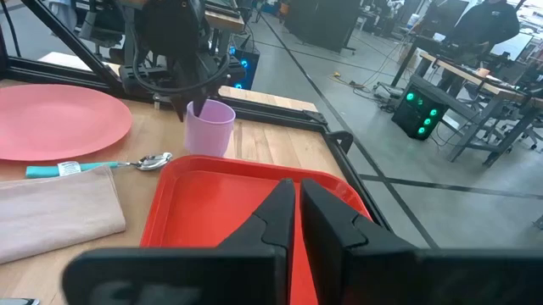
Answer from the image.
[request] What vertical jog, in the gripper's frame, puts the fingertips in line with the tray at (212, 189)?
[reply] 163 mm down
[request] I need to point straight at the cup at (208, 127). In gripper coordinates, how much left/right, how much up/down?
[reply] 119 mm left, 70 mm down
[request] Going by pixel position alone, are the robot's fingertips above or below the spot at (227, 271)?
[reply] Above
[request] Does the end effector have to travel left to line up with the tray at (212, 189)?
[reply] Yes
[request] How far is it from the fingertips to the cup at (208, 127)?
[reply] 384 mm
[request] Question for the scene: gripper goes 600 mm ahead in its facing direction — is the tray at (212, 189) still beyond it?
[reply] No
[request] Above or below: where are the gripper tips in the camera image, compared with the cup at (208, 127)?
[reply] Below
